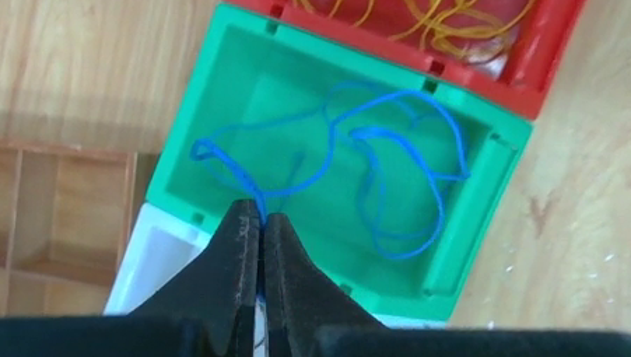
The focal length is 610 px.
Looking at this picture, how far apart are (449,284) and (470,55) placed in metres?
0.135

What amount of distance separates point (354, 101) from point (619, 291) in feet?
0.619

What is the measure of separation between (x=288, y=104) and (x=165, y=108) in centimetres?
9.1

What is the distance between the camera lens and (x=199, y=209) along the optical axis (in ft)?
1.094

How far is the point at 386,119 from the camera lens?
38.4 cm

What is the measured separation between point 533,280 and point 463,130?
3.85 inches

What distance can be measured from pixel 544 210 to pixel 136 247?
0.240 meters

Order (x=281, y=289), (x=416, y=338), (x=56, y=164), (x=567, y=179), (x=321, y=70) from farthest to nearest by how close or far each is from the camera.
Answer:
1. (x=56, y=164)
2. (x=321, y=70)
3. (x=567, y=179)
4. (x=281, y=289)
5. (x=416, y=338)

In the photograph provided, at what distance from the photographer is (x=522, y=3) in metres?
0.359

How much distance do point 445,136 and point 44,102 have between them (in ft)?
0.969

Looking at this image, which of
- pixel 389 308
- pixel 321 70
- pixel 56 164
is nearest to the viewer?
pixel 389 308

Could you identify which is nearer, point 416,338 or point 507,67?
point 416,338

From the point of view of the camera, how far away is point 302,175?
39.8 centimetres

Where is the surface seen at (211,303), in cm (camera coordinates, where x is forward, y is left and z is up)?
(8.6, 1.5, -1.8)

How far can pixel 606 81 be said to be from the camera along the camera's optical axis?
1.173 feet

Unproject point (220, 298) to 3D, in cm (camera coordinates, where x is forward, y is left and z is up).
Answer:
(8.8, 1.4, -1.7)

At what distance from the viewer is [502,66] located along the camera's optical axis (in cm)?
36.2

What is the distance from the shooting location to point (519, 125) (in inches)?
13.02

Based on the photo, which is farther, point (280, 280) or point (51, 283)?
point (51, 283)

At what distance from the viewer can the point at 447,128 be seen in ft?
1.232

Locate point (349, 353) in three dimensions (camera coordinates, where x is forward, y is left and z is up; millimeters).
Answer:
(34, -2, -10)

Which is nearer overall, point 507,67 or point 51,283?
point 507,67

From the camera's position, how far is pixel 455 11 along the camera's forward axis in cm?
36.4
